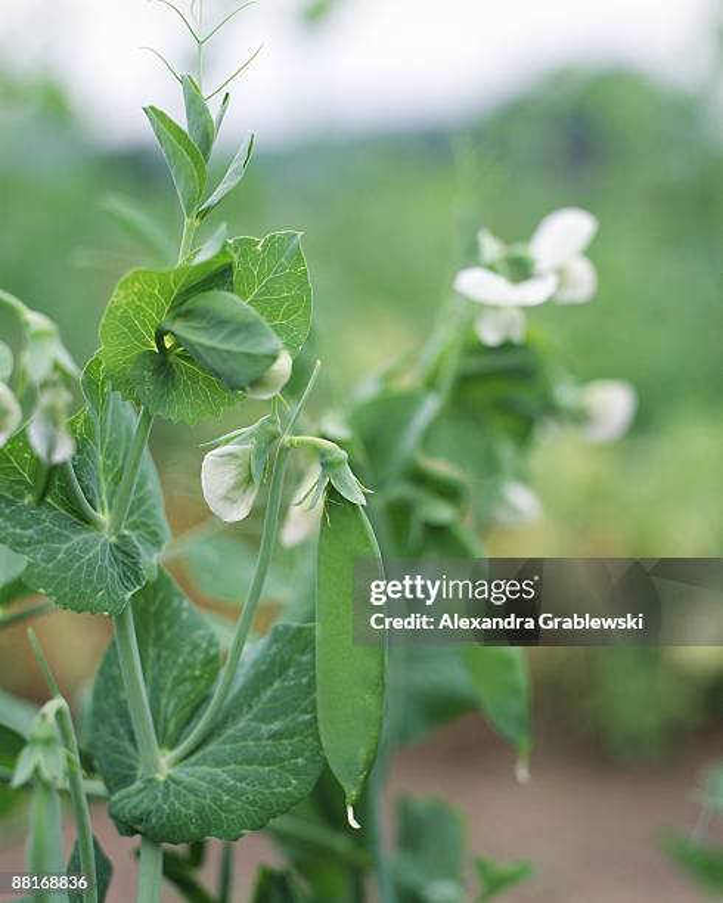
- If you measured the green pea pod near x=346, y=655 with a tape, what would you get along its longest side?
- Probably 7.4 cm.
- Let me know the length of the white pea flower near x=542, y=266.
- It's 4.3 cm long.
- In the real world, how wide is the green stem near x=251, y=592?
- Around 0.3 cm, I'd say.
